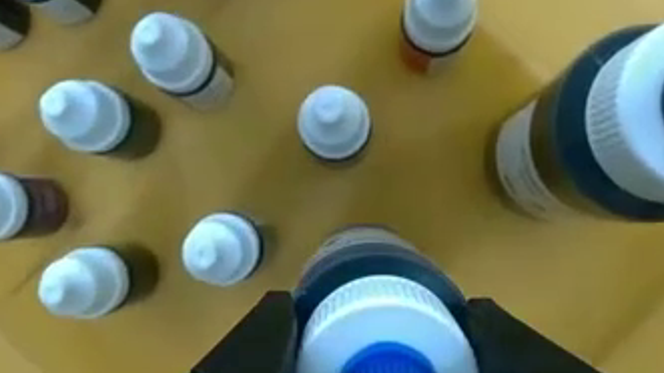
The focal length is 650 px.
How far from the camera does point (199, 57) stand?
165 mm

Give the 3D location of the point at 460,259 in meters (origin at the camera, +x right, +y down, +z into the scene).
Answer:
(0.038, 0.022, 0.190)

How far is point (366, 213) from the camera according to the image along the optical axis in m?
0.192

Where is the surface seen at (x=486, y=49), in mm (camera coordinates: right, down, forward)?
(45, -40, 192)

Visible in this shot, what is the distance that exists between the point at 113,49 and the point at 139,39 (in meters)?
0.053

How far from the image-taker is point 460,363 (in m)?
0.084

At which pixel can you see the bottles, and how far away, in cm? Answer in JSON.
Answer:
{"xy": [87, 115], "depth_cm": 15.9}

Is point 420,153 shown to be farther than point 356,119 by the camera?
Yes

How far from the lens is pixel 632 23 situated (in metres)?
0.189

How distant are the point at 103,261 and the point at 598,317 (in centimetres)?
13.9

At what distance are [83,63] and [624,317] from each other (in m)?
0.179

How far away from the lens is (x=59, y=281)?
0.512 feet

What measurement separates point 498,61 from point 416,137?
33 millimetres

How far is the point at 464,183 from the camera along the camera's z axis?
19.0 cm

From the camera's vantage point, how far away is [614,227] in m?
0.186

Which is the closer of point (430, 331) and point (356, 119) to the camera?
point (430, 331)

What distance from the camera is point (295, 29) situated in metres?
0.197

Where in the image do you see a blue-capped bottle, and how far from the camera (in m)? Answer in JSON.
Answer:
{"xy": [384, 353], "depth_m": 0.081}

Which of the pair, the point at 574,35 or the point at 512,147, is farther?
the point at 574,35
